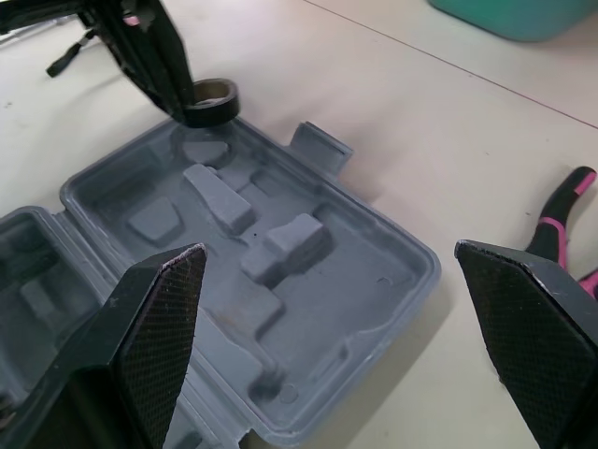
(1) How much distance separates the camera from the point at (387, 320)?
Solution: 17.3 cm
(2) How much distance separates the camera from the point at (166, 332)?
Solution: 7.3 cm
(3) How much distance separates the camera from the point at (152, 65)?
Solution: 19.5 cm
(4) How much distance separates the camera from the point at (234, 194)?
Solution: 21.8 cm
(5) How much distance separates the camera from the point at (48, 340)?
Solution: 17.9 cm
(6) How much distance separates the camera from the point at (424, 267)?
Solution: 18.1 cm
